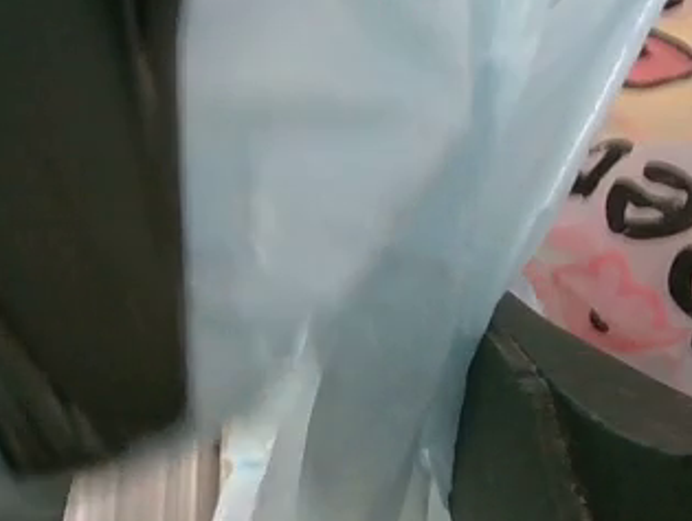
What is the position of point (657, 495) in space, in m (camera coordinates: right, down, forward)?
(0.019, 0.014, 0.057)

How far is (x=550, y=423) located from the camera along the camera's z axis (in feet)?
0.268

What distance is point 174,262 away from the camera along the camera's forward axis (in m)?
0.061

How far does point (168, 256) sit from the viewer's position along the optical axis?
6.1cm

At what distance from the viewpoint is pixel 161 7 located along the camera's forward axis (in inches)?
2.42

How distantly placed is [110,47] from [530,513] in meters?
0.059

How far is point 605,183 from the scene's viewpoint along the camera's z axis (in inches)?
8.74

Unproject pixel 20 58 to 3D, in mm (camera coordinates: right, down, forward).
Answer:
(-20, -12, 50)

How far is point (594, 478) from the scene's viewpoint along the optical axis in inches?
2.73

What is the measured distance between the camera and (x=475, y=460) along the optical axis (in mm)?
112

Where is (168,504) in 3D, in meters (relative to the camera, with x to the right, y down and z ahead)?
(-0.079, 0.107, 0.394)

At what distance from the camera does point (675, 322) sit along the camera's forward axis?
0.684ft

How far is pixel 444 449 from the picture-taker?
131 mm
